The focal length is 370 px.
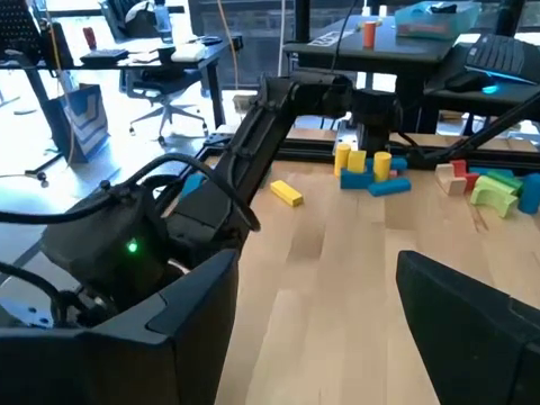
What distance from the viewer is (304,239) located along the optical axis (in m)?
0.56

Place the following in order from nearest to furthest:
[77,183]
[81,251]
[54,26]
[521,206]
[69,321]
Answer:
[81,251]
[69,321]
[521,206]
[54,26]
[77,183]

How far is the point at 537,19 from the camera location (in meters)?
2.66

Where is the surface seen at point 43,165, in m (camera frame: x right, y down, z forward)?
(-1.617, -0.260, 2.608)

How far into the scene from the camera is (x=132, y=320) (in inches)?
2.54

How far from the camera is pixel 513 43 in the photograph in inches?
43.33

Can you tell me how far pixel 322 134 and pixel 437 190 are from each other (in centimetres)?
29.4

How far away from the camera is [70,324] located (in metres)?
0.28

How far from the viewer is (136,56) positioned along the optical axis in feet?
6.62

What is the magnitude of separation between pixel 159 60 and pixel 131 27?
1015mm

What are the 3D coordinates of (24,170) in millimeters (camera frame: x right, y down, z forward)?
(-1737, -226, 2583)

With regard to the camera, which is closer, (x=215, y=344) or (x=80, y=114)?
(x=215, y=344)

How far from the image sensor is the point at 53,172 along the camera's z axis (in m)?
2.58

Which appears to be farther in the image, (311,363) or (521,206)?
(521,206)

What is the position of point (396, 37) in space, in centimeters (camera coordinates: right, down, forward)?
(37.1, -48.3, 106.0)

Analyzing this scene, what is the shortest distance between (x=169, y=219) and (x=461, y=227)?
1.480 feet

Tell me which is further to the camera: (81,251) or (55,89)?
(55,89)

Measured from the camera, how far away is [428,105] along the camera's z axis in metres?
0.93

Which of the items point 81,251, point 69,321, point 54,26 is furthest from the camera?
point 54,26

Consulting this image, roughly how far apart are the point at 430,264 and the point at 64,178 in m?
2.81

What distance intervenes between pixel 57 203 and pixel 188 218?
2.27m

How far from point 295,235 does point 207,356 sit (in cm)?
49.6

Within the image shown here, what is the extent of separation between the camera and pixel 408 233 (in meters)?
0.56
